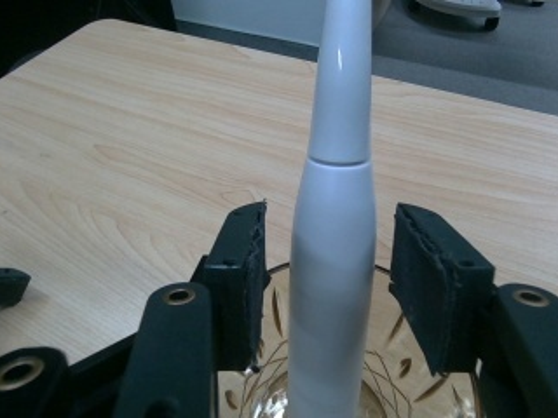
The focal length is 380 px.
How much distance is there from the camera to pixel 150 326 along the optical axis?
63 mm

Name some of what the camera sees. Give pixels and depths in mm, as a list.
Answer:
- white toothbrush-like handle (339, 199): 88 mm

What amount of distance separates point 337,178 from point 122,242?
20.4 cm

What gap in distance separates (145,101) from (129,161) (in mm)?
79

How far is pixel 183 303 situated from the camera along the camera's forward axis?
68 millimetres

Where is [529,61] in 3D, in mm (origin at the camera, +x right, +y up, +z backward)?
(918, 541, -1336)

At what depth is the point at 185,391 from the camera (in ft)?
0.166

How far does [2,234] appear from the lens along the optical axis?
0.263m

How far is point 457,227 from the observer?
0.804 ft

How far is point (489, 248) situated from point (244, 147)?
0.191 metres

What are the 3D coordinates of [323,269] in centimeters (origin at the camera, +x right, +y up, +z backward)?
(1.1, -1.5, -9.2)

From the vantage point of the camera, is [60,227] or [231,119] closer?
[60,227]

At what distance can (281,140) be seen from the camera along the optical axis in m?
0.308

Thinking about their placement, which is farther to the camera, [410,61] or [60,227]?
[410,61]

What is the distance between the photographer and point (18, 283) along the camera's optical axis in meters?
0.222

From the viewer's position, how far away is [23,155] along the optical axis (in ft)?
1.030

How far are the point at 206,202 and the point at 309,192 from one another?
0.189 metres

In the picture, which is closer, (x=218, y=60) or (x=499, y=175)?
(x=499, y=175)
